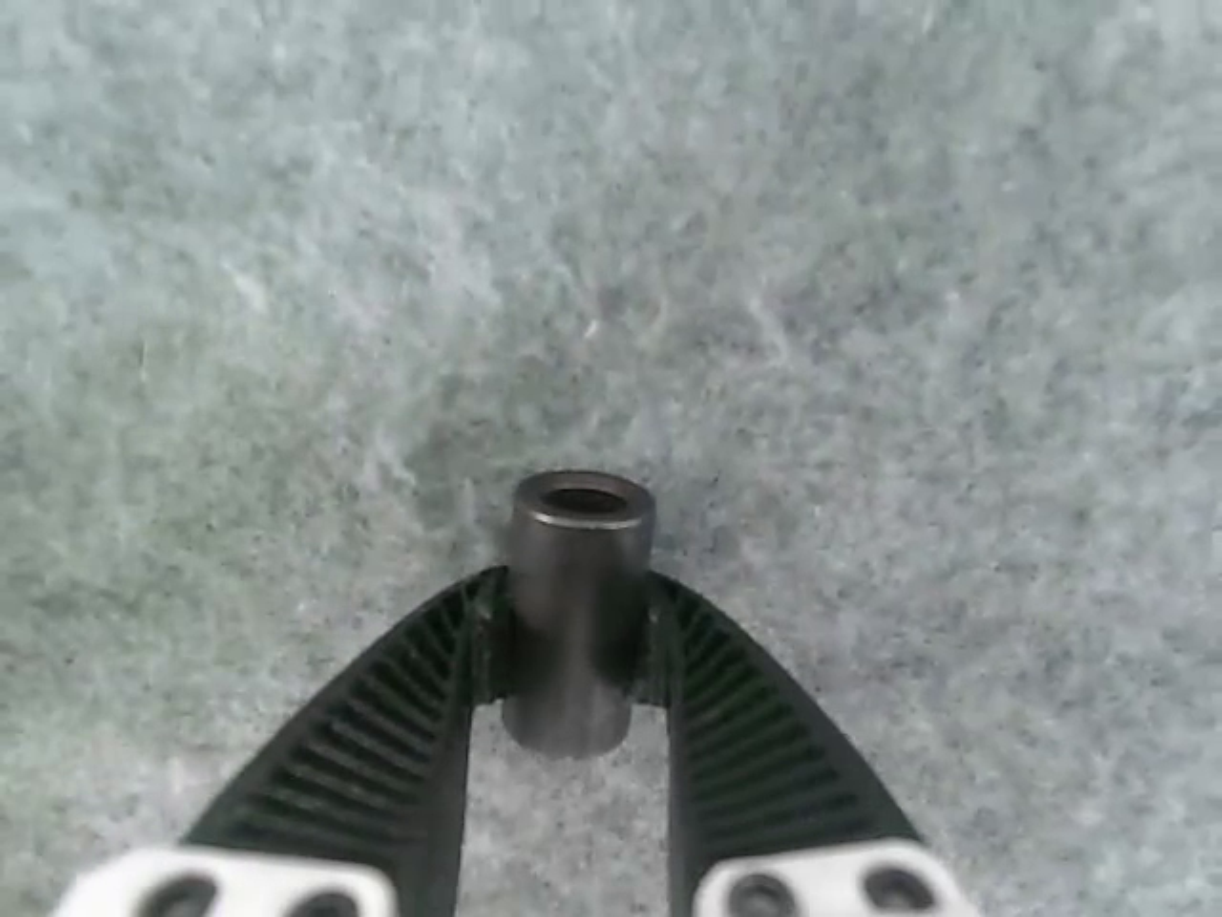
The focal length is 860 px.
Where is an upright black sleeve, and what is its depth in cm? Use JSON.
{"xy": [577, 554], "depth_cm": 10.6}
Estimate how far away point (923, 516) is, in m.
0.126
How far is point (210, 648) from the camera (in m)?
0.131
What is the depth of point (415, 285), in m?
0.119
